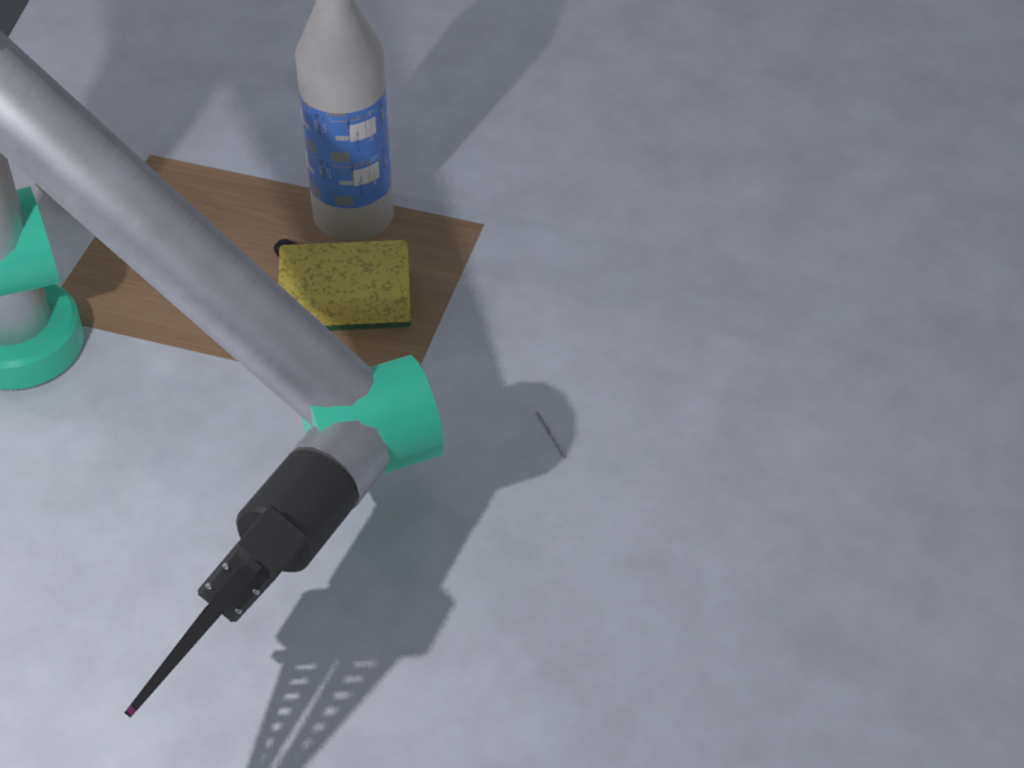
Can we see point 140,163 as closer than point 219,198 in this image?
Yes

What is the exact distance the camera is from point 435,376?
144.2cm

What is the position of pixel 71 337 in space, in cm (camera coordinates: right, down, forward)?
(-37.6, -4.0, 142.9)

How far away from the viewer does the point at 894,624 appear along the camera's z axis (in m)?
1.276

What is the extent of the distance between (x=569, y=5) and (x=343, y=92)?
45.5cm

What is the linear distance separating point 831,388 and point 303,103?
518 mm

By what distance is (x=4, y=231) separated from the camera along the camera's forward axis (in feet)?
4.305

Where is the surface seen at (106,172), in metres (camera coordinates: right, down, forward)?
(-0.278, -0.145, 1.149)

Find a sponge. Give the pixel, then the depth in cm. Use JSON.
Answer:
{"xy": [350, 282], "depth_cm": 146.1}

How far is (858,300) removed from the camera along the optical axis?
4.940 ft

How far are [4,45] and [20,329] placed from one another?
0.343m

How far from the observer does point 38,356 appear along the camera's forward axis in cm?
140.8

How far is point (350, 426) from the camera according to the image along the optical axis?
122.7 cm

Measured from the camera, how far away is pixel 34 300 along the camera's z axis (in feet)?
4.592

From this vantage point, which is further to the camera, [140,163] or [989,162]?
[989,162]

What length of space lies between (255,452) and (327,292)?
16.1 cm

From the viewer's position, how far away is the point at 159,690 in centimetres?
123.4

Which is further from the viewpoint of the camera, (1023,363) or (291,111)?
(291,111)
